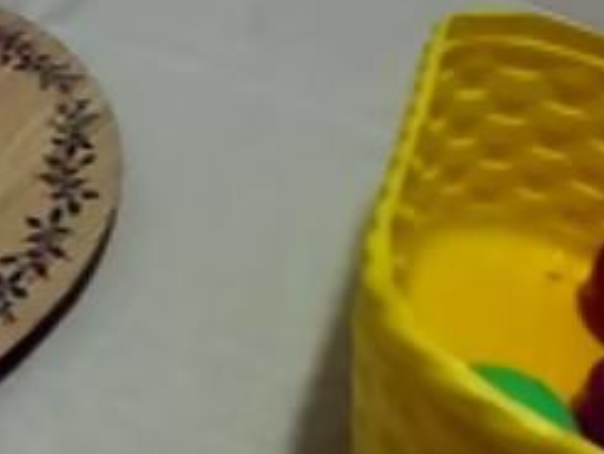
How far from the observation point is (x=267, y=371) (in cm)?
34.0

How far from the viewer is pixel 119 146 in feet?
1.29

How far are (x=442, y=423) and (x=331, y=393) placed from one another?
0.12 m

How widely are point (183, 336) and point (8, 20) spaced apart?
0.21 m

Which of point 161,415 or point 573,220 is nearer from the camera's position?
point 161,415

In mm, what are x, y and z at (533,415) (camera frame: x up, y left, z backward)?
(-43, -53, -211)

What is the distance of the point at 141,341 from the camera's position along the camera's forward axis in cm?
33.8

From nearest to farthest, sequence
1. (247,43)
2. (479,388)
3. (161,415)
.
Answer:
(479,388) → (161,415) → (247,43)

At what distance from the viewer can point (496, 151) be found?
39.3 centimetres

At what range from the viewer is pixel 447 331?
369 mm

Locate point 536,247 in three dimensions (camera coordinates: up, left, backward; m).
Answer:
(-0.009, -0.103, -0.415)

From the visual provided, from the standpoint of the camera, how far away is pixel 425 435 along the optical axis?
236 millimetres

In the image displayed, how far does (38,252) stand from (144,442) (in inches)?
3.32

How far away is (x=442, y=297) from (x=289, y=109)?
130mm

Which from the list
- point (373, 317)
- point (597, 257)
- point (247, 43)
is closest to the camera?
point (373, 317)

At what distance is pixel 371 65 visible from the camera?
0.51 m

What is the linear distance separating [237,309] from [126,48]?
181 mm

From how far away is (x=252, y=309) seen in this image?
0.36 m

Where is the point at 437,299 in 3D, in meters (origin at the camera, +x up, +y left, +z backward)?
(-0.029, -0.054, -0.382)

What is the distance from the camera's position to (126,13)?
0.50 metres

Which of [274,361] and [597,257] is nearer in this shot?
[274,361]

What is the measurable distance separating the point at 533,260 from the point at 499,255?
0.02m

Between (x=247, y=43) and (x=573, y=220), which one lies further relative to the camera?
(x=247, y=43)
